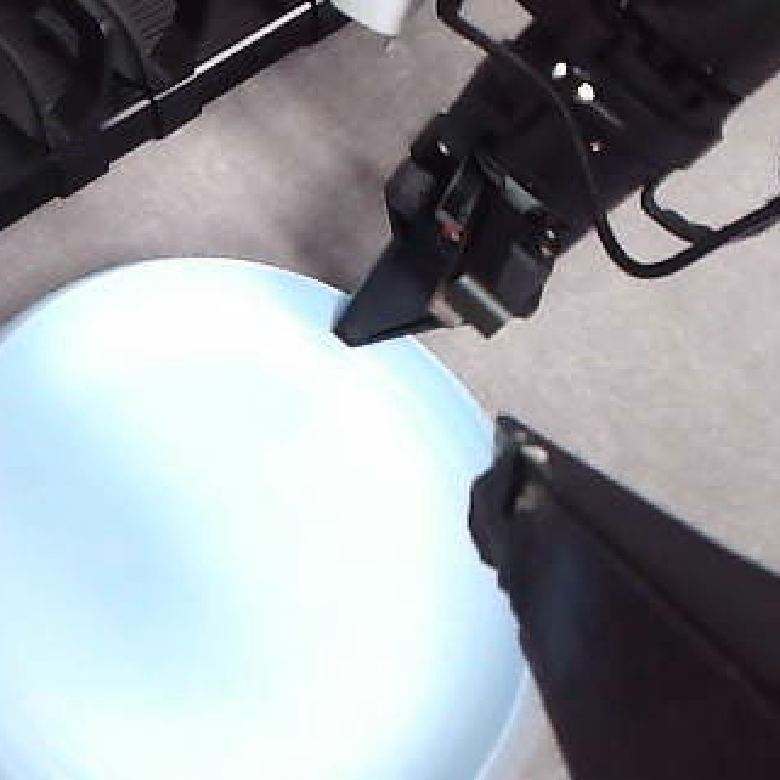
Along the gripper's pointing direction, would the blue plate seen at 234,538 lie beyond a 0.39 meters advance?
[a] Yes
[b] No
[b] No
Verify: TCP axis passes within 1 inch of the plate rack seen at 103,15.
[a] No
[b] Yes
[a] No
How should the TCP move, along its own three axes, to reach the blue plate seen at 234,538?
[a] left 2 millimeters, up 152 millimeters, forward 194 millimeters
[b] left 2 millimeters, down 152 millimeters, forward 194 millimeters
[b] left 2 millimeters, down 152 millimeters, forward 194 millimeters
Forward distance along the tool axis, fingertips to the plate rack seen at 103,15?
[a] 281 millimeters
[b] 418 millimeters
[a] 281 millimeters
